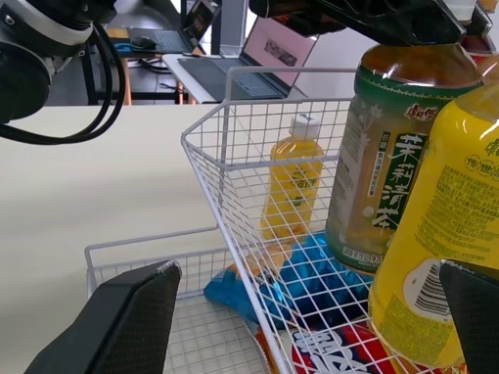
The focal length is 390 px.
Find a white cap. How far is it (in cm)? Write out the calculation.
Pixel: (305, 126)
Opposite edges: (291, 126), (319, 126)
Size in pixels = 319 - 291 = 28 px
Real size ≈ 2.8 cm
Depth = focal length * real size / size in pixels = 390 * 2.8 / 28 = 39.0 cm
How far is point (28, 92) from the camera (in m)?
0.265
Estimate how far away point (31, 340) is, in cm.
32.2
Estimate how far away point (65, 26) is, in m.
0.256
